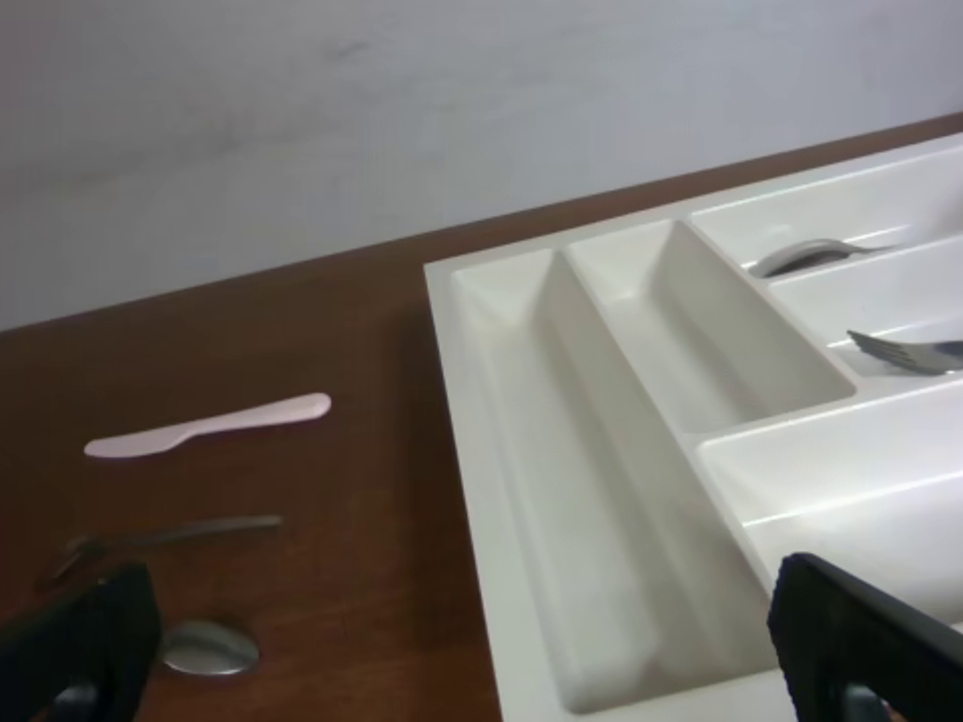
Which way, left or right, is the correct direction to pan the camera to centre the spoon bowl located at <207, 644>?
left
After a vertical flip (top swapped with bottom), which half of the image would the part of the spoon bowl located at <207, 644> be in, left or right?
left
